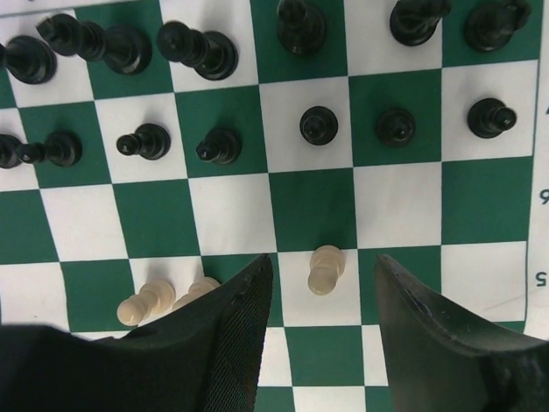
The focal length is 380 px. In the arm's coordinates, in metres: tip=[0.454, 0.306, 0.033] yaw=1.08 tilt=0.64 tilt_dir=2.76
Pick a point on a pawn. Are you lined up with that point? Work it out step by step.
Pawn: pixel (145, 144)
Going straight down, the gripper lands at: (327, 247)
Offset right in the image ≈ -0.074 m
Offset up in the image ≈ 0.045 m
Image right, in the arm's axes = (cos(yaw), sin(yaw)) = (cos(1.08), sin(1.08)) = (0.471, 0.882)
Image up, in the arm's axes = (-sin(yaw), cos(yaw)) = (-0.882, 0.471)
Move = offset right × image right + offset up × image up = -0.074 × (0.471, 0.882) + 0.045 × (-0.882, 0.471) = (-0.075, -0.044) m
Target = tip + move = (0.454, 0.306) + (-0.075, -0.044) = (0.379, 0.262) m
Length of the move = √((-0.075)² + (-0.044)²) = 0.087 m
Lined up (within 0.02 m)? 0.087 ≥ 0.02, so no
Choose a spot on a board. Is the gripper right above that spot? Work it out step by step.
Board: pixel (457, 202)
Going straight down, the gripper lands at: (327, 247)
Offset right in the image ≈ 0.055 m
Offset up in the image ≈ 0.019 m
Image right, in the arm's axes = (cos(yaw), sin(yaw)) = (cos(1.08), sin(1.08)) = (0.471, 0.882)
Image up, in the arm's axes = (-sin(yaw), cos(yaw)) = (-0.882, 0.471)
Move = offset right × image right + offset up × image up = 0.055 × (0.471, 0.882) + 0.019 × (-0.882, 0.471) = (0.009, 0.057) m
Target = tip + move = (0.454, 0.306) + (0.009, 0.057) = (0.463, 0.363) m
Length of the move = √(0.009² + 0.057²) = 0.058 m
Lined up (within 0.02 m)? 0.058 ≥ 0.02, so no
